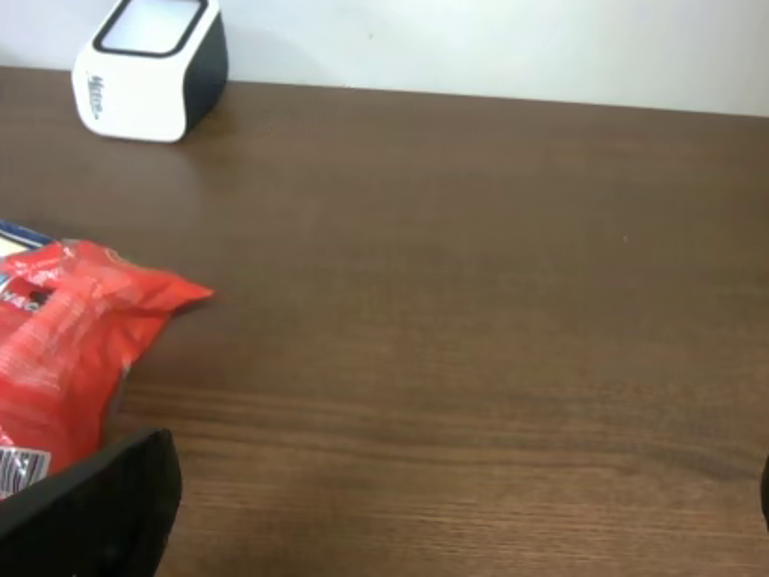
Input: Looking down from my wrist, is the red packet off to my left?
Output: yep
